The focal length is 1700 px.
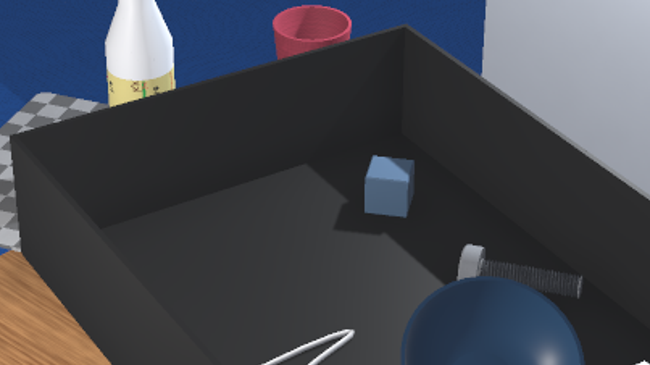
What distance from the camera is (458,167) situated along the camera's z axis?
1.59m

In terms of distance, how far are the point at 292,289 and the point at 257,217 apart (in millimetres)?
116

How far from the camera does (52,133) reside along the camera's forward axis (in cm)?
144.5

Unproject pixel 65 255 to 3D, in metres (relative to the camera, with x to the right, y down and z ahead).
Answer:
(-0.210, 0.059, 1.389)

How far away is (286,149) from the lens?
5.228 feet

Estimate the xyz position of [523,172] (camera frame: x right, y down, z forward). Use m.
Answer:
(0.175, -0.009, 1.496)

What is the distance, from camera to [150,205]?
5.048 ft

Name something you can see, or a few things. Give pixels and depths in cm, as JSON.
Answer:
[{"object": "block", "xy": [389, 186], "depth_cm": 152.3}, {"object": "bowl", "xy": [492, 364], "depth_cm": 120.8}, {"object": "bolt", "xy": [528, 275], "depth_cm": 142.0}]

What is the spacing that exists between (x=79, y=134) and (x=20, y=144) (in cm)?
6.2

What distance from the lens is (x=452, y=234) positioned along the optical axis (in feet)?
4.97

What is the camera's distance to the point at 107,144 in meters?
1.48

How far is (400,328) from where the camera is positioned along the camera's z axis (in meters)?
1.40

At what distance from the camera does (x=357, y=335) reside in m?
1.39
